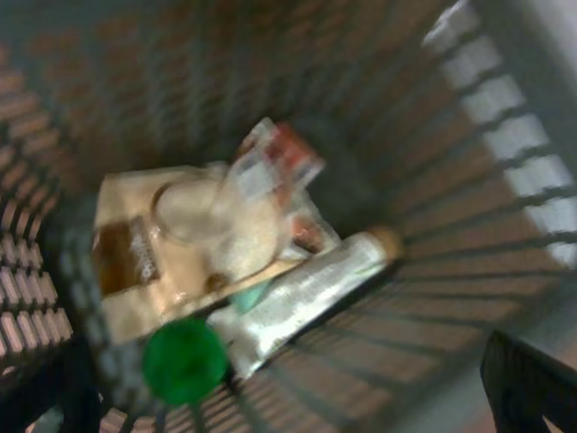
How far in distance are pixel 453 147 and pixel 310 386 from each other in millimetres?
244

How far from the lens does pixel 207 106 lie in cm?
36.2

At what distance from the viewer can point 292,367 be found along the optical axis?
0.328 metres

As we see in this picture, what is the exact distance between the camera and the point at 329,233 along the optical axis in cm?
38.6

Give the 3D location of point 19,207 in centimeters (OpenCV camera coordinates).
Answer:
(-22.8, -0.8, 33.0)

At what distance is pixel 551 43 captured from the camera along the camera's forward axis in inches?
10.55

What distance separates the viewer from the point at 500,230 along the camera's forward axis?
33.1 centimetres

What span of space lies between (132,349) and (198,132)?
222 millimetres

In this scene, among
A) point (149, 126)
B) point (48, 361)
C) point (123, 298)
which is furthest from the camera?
point (123, 298)

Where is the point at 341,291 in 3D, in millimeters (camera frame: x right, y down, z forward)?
(55, 76, 397)

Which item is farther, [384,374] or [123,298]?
[123,298]

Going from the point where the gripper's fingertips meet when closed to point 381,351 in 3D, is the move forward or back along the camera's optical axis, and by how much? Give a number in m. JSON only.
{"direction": "forward", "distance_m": 0.183}

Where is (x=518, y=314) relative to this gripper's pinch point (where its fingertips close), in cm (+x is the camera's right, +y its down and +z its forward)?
(14.5, 2.8, 14.8)

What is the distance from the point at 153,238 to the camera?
1.265ft

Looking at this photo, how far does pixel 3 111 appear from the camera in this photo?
0.818 feet

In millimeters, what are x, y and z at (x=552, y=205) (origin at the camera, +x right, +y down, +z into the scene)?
(198, -9, 287)

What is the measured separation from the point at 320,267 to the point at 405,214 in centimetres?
11.9

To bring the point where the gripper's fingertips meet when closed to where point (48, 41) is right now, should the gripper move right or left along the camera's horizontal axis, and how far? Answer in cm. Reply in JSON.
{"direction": "left", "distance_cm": 13.6}

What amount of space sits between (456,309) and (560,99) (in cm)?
16.7

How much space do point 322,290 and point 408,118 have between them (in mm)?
194

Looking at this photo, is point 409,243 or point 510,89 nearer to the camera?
point 510,89

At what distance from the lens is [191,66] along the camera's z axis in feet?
0.991

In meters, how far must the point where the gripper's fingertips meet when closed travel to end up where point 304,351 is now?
0.271

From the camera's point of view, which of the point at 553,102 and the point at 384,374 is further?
the point at 553,102

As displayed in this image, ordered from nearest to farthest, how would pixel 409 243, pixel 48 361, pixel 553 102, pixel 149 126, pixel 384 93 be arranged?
1. pixel 48 361
2. pixel 553 102
3. pixel 149 126
4. pixel 384 93
5. pixel 409 243

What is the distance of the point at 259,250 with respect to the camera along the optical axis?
0.384m
